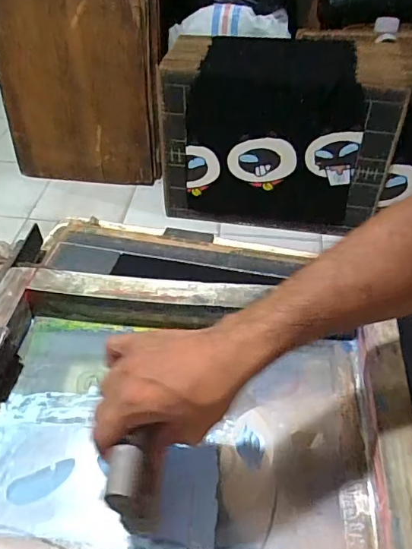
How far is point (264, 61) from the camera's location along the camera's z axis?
1.578 meters

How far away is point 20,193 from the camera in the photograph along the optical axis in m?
1.959

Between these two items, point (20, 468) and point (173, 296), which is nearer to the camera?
point (20, 468)

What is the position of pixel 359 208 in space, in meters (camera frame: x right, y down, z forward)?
(0.555, -0.240, 1.652)

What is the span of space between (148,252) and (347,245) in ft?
1.199

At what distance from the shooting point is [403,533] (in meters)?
0.365

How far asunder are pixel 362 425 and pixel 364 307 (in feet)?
0.544

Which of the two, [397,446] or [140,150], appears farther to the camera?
[140,150]

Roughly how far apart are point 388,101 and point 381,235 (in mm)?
1215

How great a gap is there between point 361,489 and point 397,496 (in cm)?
4.7

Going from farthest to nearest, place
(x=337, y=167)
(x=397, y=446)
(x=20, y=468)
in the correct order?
(x=337, y=167) → (x=20, y=468) → (x=397, y=446)

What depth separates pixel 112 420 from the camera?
13.33 inches

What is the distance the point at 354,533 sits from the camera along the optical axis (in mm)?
401

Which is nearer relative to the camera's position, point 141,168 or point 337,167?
point 337,167

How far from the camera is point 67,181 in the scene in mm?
2066

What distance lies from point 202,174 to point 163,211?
0.842ft

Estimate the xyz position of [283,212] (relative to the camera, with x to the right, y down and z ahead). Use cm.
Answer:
(30.0, -24.1, 176.0)

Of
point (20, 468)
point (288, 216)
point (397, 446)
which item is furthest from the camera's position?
point (288, 216)

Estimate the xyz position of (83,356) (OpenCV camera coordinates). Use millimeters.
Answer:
(-144, 96, 538)

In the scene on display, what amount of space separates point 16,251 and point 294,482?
482 millimetres

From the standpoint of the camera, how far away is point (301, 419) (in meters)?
0.475

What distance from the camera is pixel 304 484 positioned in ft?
1.417

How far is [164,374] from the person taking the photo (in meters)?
0.340
